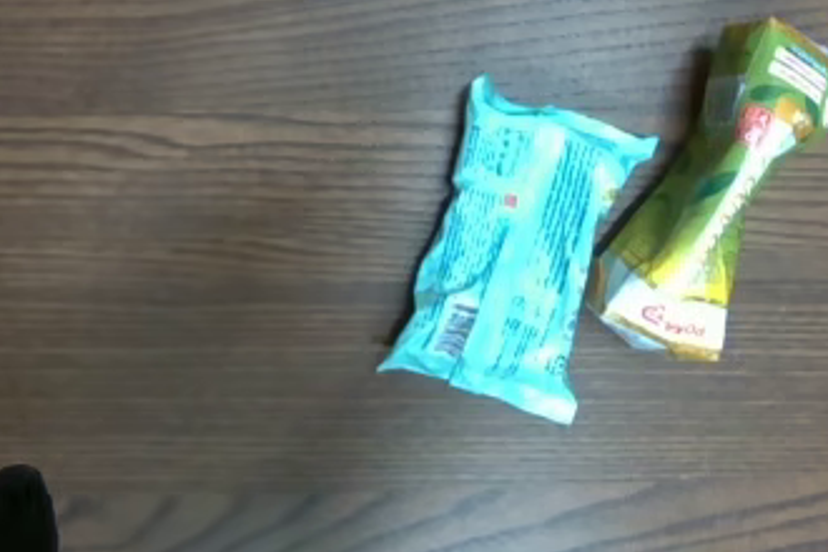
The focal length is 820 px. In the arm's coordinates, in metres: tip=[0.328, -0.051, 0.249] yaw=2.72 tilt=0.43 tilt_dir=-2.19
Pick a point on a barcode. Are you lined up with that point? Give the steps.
Barcode: pixel (460, 314)
Spot straight below the gripper: (412, 287)
Error right in the image: about 0.019 m
Error up in the image: about -0.010 m
Image right, in the arm's axes = (cos(yaw), sin(yaw)) = (cos(2.72), sin(2.72)) = (-0.912, 0.409)
Image up, in the arm's axes = (-sin(yaw), cos(yaw)) = (-0.409, -0.912)
Move = error right * image right + error up * image up = 0.019 * (-0.912, 0.409) + (-0.010) * (-0.409, -0.912) = (-0.013, 0.017) m
New position = tip + move = (0.328, -0.051) + (-0.013, 0.017) = (0.315, -0.034) m
Distance to move = sqrt((-0.013)^2 + 0.017^2) = 0.021 m
Lined up (within 0.02 m)? 0.021 >= 0.02, so no
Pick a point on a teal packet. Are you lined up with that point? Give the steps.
Teal packet: pixel (545, 164)
Spot straight below the gripper: (412, 287)
Error right in the image: about 0.052 m
Error up in the image: about 0.051 m
Image right, in the arm's axes = (cos(yaw), sin(yaw)) = (cos(2.72), sin(2.72)) = (-0.912, 0.409)
Image up, in the arm's axes = (-sin(yaw), cos(yaw)) = (-0.409, -0.912)
Move = error right * image right + error up * image up = 0.052 * (-0.912, 0.409) + 0.051 * (-0.409, -0.912) = (-0.068, -0.025) m
New position = tip + move = (0.328, -0.051) + (-0.068, -0.025) = (0.260, -0.076) m
Distance to move = sqrt((-0.068)^2 + (-0.025)^2) = 0.072 m
Lined up (within 0.02 m)? 0.072 >= 0.02, so no
